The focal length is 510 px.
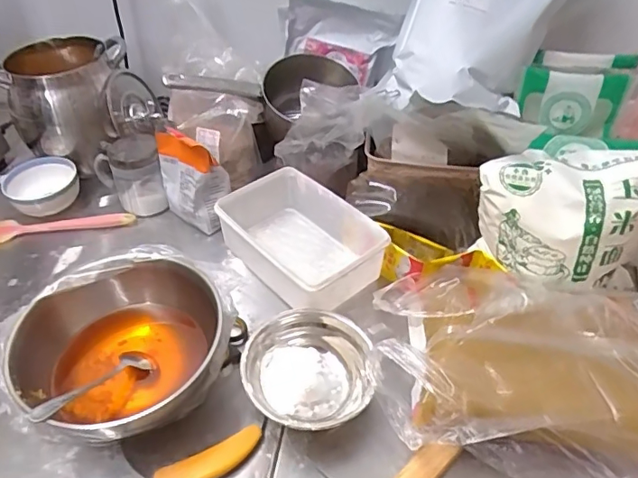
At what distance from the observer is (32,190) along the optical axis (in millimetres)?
799

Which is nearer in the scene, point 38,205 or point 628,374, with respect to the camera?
point 628,374

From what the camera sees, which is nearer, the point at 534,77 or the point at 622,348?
the point at 622,348

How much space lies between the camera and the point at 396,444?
538 millimetres

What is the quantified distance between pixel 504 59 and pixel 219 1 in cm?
43.4

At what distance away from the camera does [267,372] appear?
59.0 centimetres

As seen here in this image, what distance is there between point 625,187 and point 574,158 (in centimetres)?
7.0

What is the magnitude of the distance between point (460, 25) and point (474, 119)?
123 millimetres

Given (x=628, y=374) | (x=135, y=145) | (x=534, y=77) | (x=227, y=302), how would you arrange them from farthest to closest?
1. (x=135, y=145)
2. (x=534, y=77)
3. (x=227, y=302)
4. (x=628, y=374)

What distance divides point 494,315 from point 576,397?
105 mm

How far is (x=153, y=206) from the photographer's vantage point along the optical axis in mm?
793

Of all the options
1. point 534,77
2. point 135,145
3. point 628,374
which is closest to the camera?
point 628,374

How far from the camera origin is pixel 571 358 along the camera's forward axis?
0.53 meters

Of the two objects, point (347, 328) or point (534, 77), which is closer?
point (347, 328)

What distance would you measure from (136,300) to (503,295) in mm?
431

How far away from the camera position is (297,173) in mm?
750

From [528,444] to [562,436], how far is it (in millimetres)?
42

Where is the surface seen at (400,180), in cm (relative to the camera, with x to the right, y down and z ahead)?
(11.8, -8.5, 75.4)

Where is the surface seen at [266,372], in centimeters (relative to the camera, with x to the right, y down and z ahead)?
(-6.1, 15.4, 58.9)

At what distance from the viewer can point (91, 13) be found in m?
0.79

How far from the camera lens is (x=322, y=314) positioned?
61.0 centimetres

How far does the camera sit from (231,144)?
0.77m

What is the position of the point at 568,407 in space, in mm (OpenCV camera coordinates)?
(236, 160, 495)
